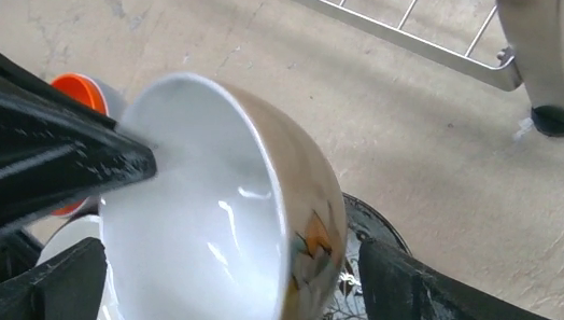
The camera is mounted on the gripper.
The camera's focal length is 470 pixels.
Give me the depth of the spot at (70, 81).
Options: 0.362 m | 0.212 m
0.362 m

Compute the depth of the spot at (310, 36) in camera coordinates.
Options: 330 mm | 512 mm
330 mm

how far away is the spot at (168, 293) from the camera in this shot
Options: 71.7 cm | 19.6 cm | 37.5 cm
19.6 cm

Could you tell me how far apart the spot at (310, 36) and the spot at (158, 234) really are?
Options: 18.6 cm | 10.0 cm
18.6 cm

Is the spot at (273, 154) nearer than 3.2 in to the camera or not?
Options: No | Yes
No

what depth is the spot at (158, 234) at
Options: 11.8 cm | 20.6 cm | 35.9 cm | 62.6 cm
20.6 cm

